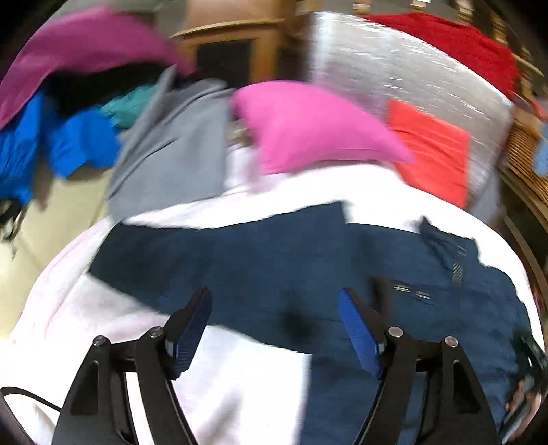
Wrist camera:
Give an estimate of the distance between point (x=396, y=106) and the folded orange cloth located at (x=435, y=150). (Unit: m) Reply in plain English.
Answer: Between point (x=396, y=106) and the folded orange cloth located at (x=435, y=150), the distance is 0.231 m.
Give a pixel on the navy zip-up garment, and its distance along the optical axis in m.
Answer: (x=274, y=256), 0.209 m
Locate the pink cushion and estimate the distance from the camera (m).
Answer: (x=308, y=126), 0.314 m
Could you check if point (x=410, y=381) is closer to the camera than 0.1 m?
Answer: Yes.
